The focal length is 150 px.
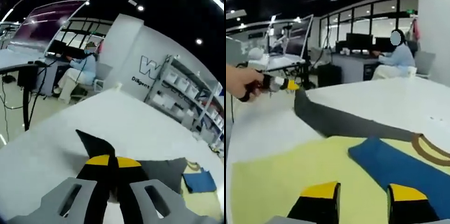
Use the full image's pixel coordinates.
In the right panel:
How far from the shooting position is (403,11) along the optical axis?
2.984m

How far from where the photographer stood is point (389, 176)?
0.780ft

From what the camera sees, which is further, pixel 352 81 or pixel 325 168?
pixel 352 81

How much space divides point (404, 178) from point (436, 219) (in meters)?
0.202

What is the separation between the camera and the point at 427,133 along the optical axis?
1.165 feet

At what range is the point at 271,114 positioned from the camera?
0.485 meters

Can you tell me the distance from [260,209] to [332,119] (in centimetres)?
30.9

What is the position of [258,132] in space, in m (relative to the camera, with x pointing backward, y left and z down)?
(-0.383, 0.223, 0.056)

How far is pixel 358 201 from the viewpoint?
203 millimetres

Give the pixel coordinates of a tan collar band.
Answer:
(436,158)

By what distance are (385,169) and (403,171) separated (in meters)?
0.034

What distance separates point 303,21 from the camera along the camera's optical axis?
71.9 cm

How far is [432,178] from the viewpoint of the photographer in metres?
0.215

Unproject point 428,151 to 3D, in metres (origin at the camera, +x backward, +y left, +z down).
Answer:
(-0.285, -0.198, 0.088)

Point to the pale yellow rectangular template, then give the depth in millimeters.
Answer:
[294,165], 278 millimeters

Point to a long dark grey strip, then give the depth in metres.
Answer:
(338, 120), 0.431 metres

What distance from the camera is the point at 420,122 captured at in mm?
412

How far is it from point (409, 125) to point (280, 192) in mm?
364

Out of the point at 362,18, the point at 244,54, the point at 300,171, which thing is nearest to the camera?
the point at 300,171

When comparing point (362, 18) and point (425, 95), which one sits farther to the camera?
point (362, 18)
